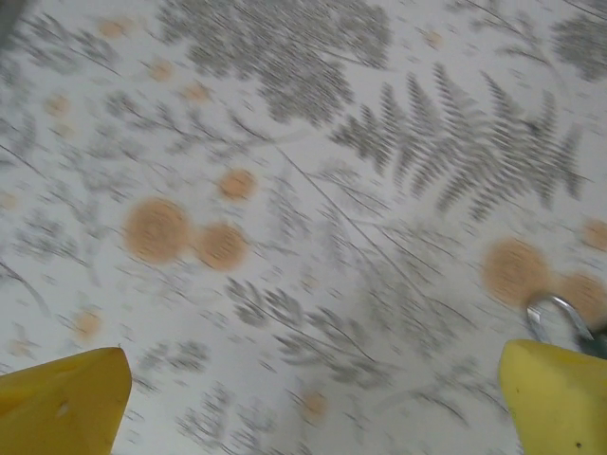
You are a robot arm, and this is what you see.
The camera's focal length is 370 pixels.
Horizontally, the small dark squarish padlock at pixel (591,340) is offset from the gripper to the right.
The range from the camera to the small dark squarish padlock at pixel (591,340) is 207 millimeters.
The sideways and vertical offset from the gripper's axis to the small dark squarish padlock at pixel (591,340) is 159 millimeters to the right and 76 millimeters down.
